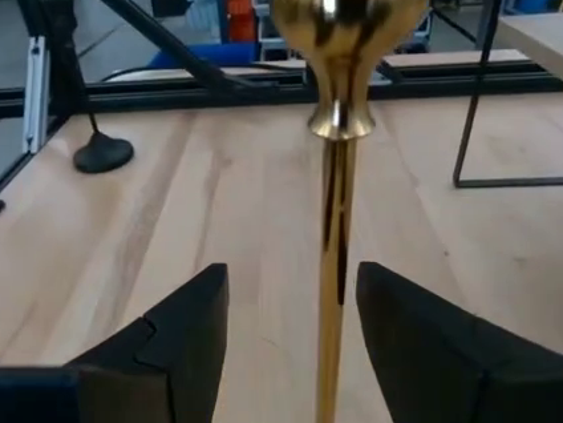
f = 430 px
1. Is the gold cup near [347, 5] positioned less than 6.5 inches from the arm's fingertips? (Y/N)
Y.
